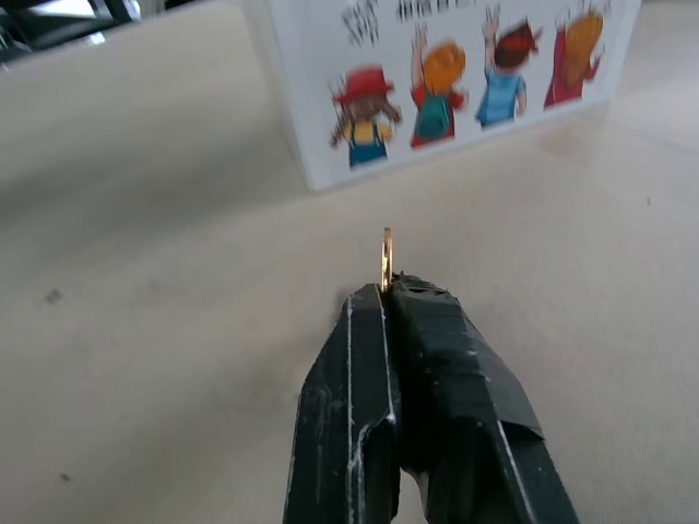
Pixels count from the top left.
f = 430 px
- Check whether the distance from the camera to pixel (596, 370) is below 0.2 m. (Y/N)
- Y
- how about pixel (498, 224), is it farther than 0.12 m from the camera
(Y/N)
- Y
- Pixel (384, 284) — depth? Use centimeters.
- Pixel (384, 284) has a depth from the camera of 9.9 cm.
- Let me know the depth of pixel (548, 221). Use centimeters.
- Seen from the camera, pixel (548, 221) lies at a depth of 16.7 cm.
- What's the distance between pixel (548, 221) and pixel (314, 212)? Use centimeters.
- distance from pixel (548, 221) to pixel (314, 212) is roughly 9.7 cm
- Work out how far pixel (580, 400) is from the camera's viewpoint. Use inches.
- In this image, the depth of pixel (580, 400) is roughly 4.6 in.
